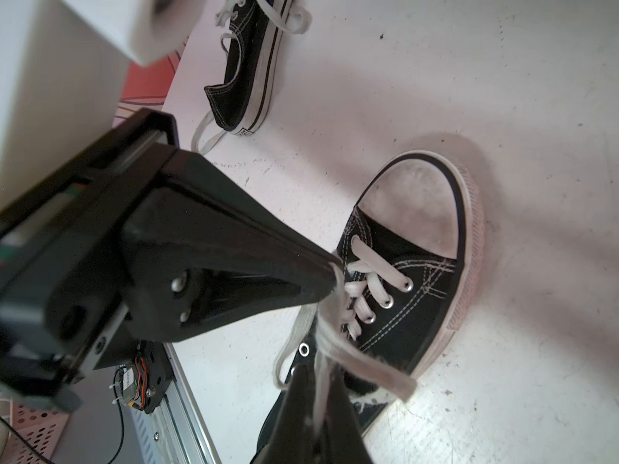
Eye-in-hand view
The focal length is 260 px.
camera range to the spot at (x=467, y=157) (meters) = 0.166
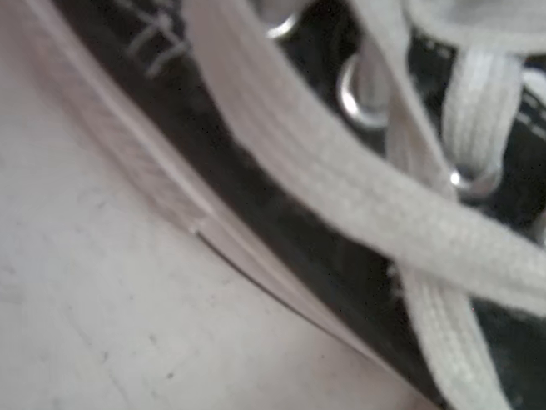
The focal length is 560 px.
camera range to the spot at (x=11, y=152) (meters) = 0.106
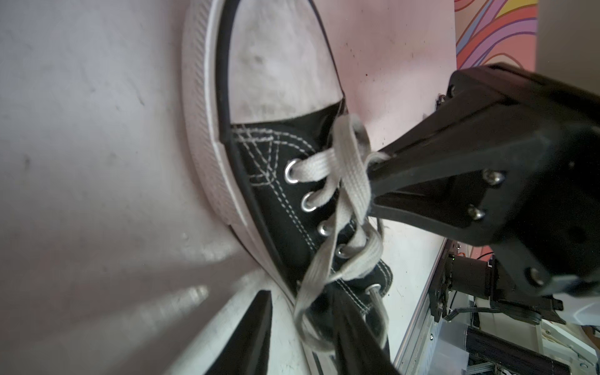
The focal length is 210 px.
camera range to the spot at (x=329, y=147) (meters) = 0.089
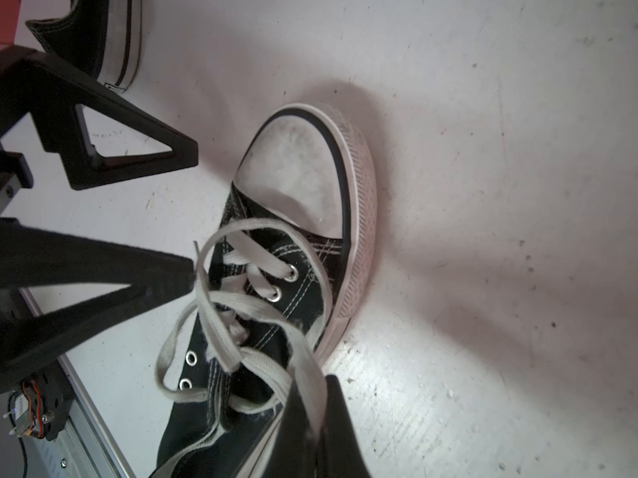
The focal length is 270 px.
camera range to the spot at (x=367, y=462) (meters) = 0.149
